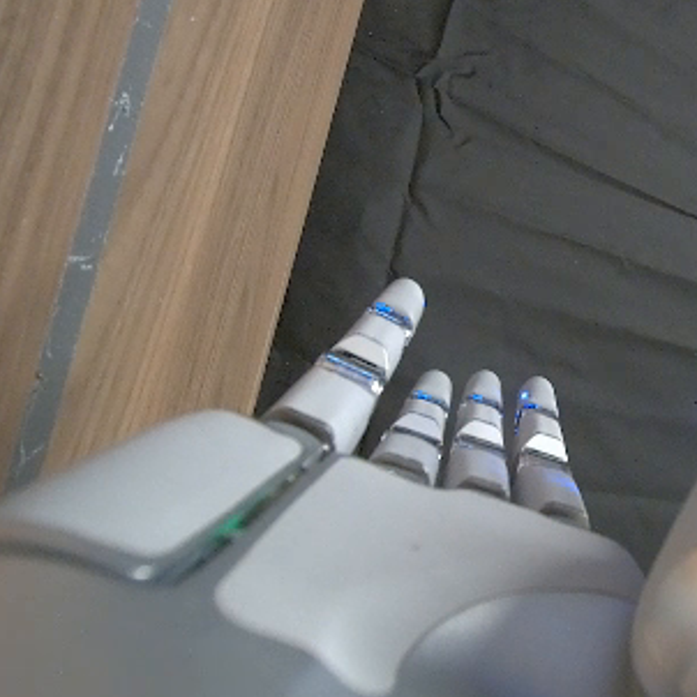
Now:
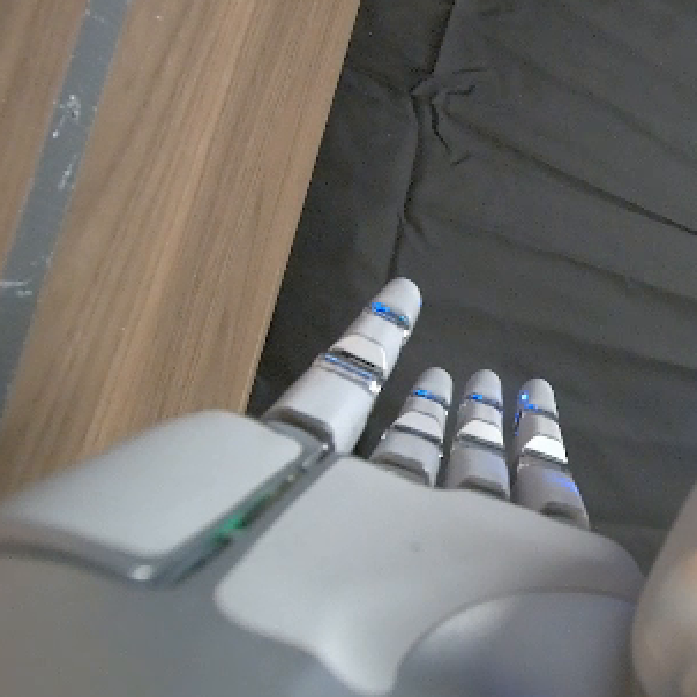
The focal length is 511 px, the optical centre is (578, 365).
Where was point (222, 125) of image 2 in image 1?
[244, 113]
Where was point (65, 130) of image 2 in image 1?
[118, 123]
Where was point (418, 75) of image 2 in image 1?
[422, 58]
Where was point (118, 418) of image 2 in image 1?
[157, 381]
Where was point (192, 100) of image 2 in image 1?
[220, 91]
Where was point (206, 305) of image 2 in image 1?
[229, 280]
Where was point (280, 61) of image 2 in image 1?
[294, 50]
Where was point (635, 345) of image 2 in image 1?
[631, 323]
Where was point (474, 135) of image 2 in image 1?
[476, 117]
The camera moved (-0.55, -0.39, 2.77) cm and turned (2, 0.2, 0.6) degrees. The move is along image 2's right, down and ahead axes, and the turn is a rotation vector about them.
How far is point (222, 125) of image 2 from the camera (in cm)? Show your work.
In image 1: (244, 113)
Lens distortion: small, but non-square pixels can throw off triangulation
Depth by eye ≈ 27.9 cm
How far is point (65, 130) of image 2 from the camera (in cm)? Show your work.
In image 1: (118, 123)
Lens distortion: small, but non-square pixels can throw off triangulation
Depth by eye ≈ 17.9 cm
